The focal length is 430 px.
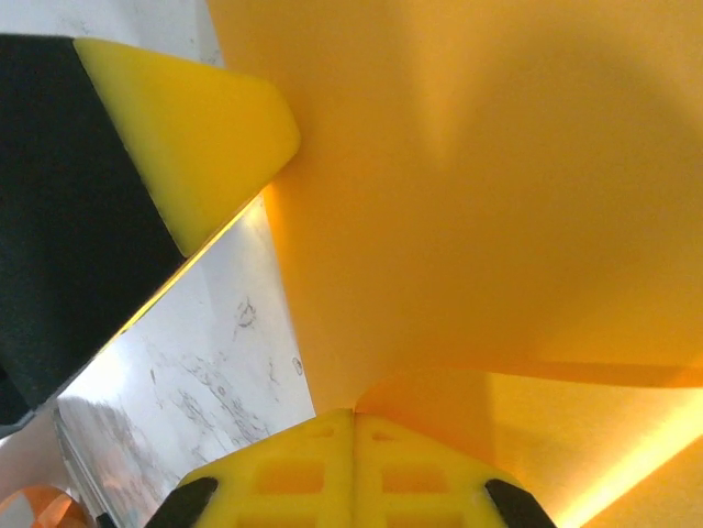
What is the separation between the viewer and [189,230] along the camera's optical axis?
0.068m

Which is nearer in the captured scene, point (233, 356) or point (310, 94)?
point (310, 94)

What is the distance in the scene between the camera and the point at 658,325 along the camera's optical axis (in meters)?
0.056

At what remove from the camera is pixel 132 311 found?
6.8 centimetres

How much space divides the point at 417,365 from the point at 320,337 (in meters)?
0.031

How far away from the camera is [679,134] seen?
0.051 metres

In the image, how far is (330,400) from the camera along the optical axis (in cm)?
11.4

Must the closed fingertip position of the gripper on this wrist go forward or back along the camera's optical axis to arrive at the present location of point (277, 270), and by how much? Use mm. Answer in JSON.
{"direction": "forward", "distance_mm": 25}

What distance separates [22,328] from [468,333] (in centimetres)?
7.2

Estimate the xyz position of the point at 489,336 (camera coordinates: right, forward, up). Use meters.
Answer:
(0.024, 0.075, -0.012)

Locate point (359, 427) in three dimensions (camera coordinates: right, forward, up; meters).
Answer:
(0.002, 0.081, -0.030)

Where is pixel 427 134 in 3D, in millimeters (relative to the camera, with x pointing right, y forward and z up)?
(13, 75, 23)

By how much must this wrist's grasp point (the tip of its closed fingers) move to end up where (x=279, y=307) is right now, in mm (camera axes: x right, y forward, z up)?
(-21, 28, 25)

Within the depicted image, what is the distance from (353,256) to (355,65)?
38 mm

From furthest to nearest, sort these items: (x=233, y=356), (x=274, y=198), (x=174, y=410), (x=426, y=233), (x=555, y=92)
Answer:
(x=174, y=410) > (x=233, y=356) > (x=274, y=198) > (x=426, y=233) > (x=555, y=92)

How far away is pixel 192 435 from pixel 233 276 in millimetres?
102

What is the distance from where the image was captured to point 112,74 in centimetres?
6.3

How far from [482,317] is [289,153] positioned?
0.052 m

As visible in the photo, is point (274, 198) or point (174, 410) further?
point (174, 410)

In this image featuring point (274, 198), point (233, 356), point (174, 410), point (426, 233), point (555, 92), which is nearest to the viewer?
point (555, 92)

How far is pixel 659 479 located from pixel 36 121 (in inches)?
4.02

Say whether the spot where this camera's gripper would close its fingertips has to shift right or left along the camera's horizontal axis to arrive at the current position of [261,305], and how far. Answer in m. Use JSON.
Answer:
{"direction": "left", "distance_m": 0.027}

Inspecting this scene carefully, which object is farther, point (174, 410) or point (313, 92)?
point (174, 410)

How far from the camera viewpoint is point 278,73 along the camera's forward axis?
0.099m

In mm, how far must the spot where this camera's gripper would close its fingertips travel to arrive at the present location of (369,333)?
22

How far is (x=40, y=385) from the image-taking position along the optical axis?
66 mm

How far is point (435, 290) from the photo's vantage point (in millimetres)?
81
